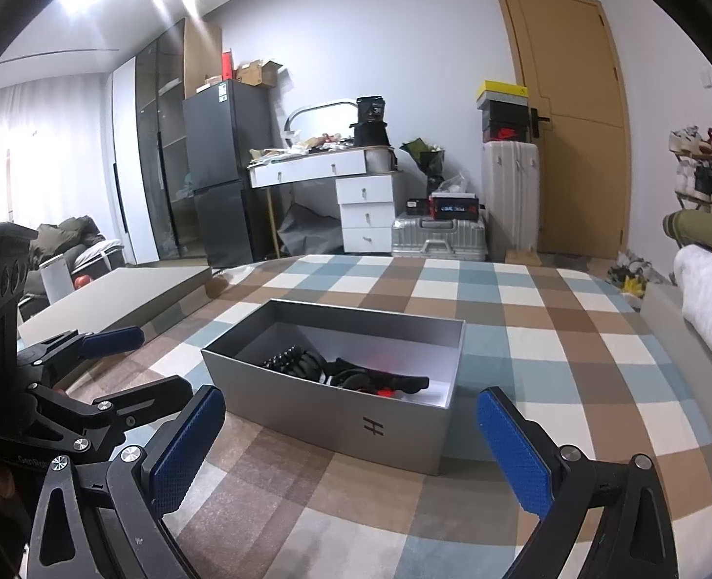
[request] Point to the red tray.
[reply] Not in frame.
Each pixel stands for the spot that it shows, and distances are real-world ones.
[request] Can you measure point column 418, row 70 to point column 198, row 536?
[reply] About 225 cm.
[request] What's the length of the vector from point column 266, row 156 to point column 380, row 520?
[reply] About 210 cm.
[request] distance from point column 538, row 141 to the grey box lid at pixel column 114, row 298?
[reply] About 222 cm.
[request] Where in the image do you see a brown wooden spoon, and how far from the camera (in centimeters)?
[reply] Not in this picture.
